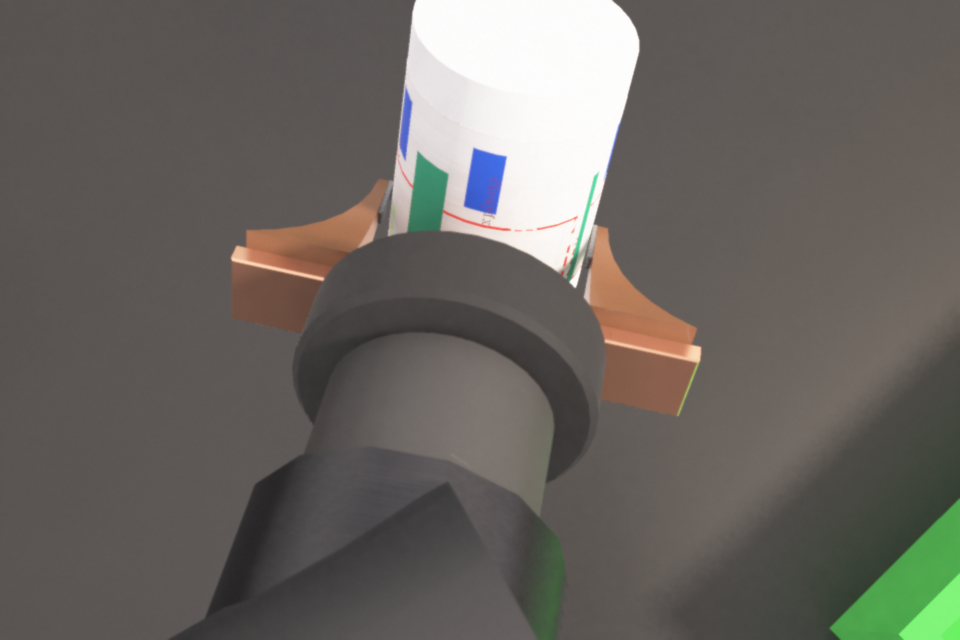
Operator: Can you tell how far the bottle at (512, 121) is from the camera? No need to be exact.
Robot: 0.33 m
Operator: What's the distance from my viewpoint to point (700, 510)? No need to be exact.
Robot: 0.68 m
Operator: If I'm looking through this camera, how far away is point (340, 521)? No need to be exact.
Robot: 0.26 m
